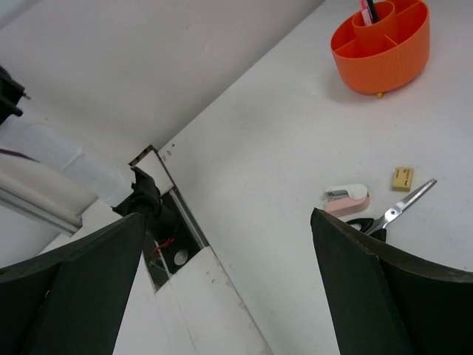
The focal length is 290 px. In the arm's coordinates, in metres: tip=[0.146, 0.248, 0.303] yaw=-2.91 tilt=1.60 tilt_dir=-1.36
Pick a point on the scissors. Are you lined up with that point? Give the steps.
Scissors: pixel (373, 227)
Going straight down, the gripper lands at: (355, 338)
Offset right in the picture ≈ 0.060 m
Offset up in the picture ≈ 0.125 m
Picture right, in the arm's axes = (cos(yaw), sin(yaw)) = (cos(-2.91), sin(-2.91)) = (-0.973, -0.230)
Picture up, in the arm's axes = (-sin(yaw), cos(yaw)) = (0.230, -0.973)
Move = offset right × picture right + offset up × picture up = 0.060 × (-0.973, -0.230) + 0.125 × (0.230, -0.973) = (-0.030, -0.135) m
Goal = tip + move = (0.146, 0.248) + (-0.030, -0.135) = (0.116, 0.113) m
Distance to move = √((-0.030)² + (-0.135)²) = 0.138 m
Lined up (within 0.02 m)? 0.138 ≥ 0.02, so no
